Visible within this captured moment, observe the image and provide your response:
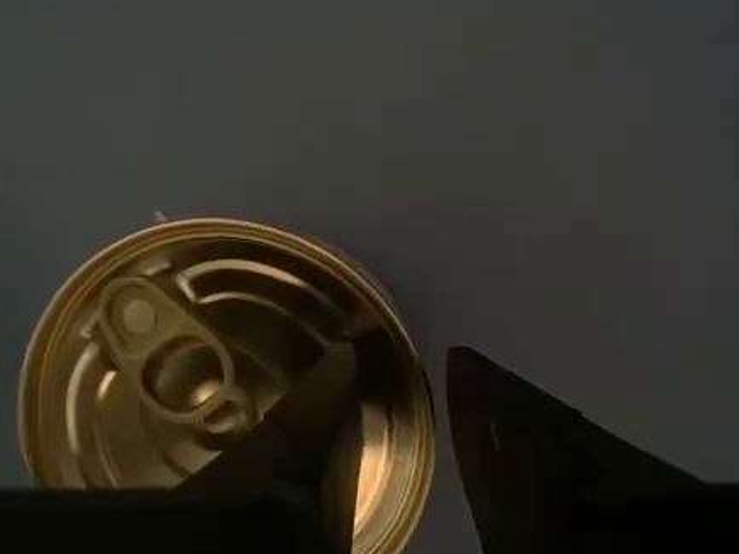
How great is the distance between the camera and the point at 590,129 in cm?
13.6

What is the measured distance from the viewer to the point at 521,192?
0.459 feet

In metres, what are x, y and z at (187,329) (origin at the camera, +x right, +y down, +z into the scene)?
(-0.035, 0.010, 0.105)

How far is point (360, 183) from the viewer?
14.3 centimetres

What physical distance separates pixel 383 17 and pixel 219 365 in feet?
0.30

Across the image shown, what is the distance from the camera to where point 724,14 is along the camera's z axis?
0.13 meters

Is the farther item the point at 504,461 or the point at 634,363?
the point at 634,363

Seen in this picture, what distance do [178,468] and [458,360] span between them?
62mm

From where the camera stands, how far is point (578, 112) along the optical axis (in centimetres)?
13.6

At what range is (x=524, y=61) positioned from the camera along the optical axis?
13.5 centimetres

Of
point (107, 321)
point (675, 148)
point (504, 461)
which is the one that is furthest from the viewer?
point (675, 148)

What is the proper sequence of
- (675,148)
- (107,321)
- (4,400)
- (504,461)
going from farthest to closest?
(4,400)
(675,148)
(107,321)
(504,461)

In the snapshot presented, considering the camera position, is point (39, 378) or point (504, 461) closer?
point (504, 461)

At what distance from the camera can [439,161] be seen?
140 mm

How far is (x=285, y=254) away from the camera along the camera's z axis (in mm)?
107

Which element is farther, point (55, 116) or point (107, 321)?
point (55, 116)

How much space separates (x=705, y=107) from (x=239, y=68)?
11.6cm

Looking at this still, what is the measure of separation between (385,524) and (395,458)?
0.01 metres

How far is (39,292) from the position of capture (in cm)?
15.4

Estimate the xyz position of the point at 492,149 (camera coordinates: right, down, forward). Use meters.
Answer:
(0.031, -0.032, 0.139)

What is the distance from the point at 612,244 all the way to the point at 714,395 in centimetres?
4.8

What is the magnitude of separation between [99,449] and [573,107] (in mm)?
134

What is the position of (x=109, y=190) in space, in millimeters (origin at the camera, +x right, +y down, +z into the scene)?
(-71, -24, 148)
